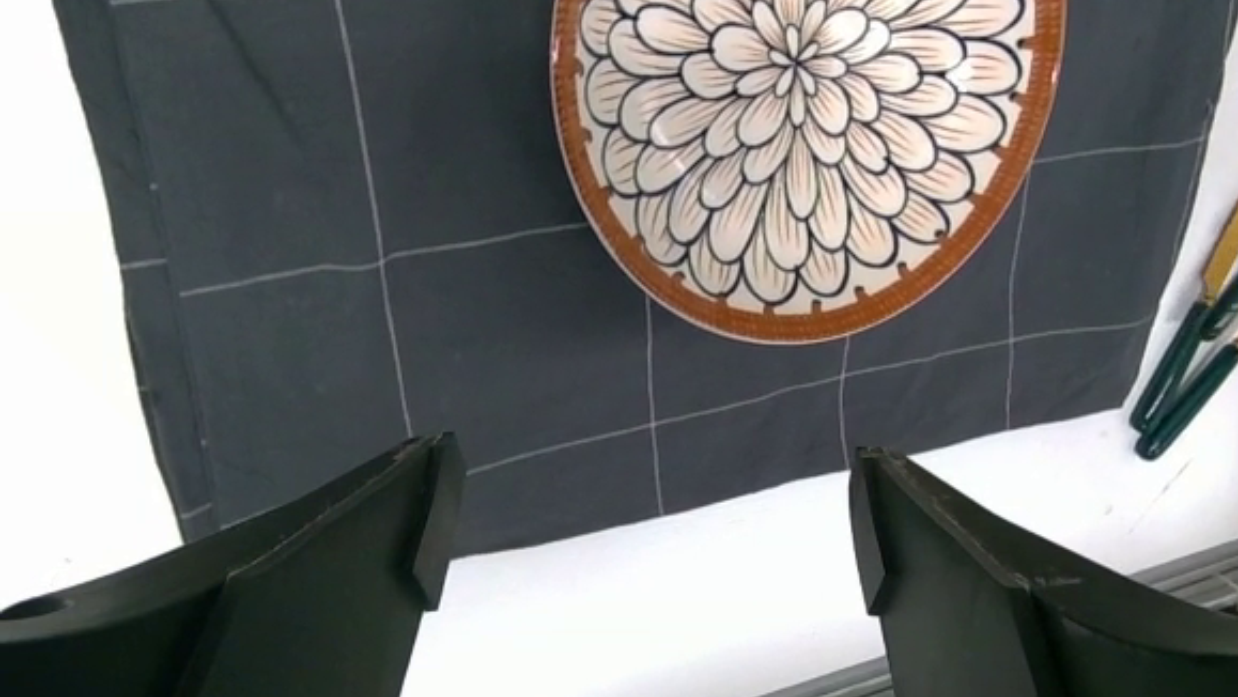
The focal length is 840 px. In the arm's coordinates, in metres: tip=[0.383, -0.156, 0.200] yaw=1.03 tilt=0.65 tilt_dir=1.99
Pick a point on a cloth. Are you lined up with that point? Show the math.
Cloth: at (306, 31)
Spot straight below the gripper: (473, 251)
Error right in the picture ≈ -0.046 m
Error up in the picture ≈ 0.074 m
Picture right, in the arm's axes = (cos(yaw), sin(yaw)) = (cos(1.03), sin(1.03)) = (0.515, 0.857)
Picture up, in the arm's axes = (-sin(yaw), cos(yaw)) = (-0.857, 0.515)
Move = error right × picture right + error up × picture up = -0.046 × (0.515, 0.857) + 0.074 × (-0.857, 0.515) = (-0.087, -0.001) m
New position = tip + move = (0.383, -0.156) + (-0.087, -0.001) = (0.296, -0.157) m
Length of the move = √((-0.087)² + (-0.001)²) = 0.087 m
Lined up (within 0.02 m)? 0.087 ≥ 0.02, so no
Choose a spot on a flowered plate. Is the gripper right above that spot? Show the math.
Flowered plate: at (805, 41)
Spot straight below the gripper: (473, 251)
Error right in the picture ≈ 0.129 m
Error up in the picture ≈ 0.072 m
Picture right, in the arm's axes = (cos(yaw), sin(yaw)) = (cos(1.03), sin(1.03)) = (0.515, 0.857)
Picture up, in the arm's axes = (-sin(yaw), cos(yaw)) = (-0.857, 0.515)
Move = error right × picture right + error up × picture up = 0.129 × (0.515, 0.857) + 0.072 × (-0.857, 0.515) = (0.005, 0.148) m
New position = tip + move = (0.383, -0.156) + (0.005, 0.148) = (0.388, -0.008) m
Length of the move = √(0.005² + 0.148²) = 0.148 m
Lined up (within 0.02 m)? 0.148 ≥ 0.02, so no
